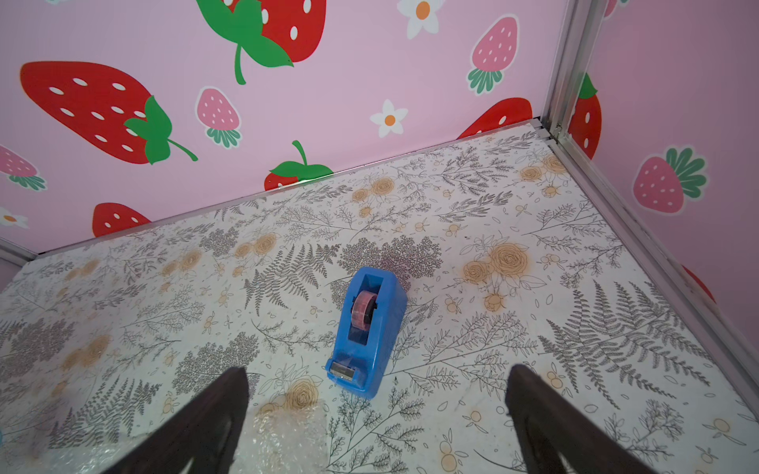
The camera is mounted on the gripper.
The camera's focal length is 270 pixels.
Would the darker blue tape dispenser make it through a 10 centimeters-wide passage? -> yep
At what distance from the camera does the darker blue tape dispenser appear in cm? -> 28.1
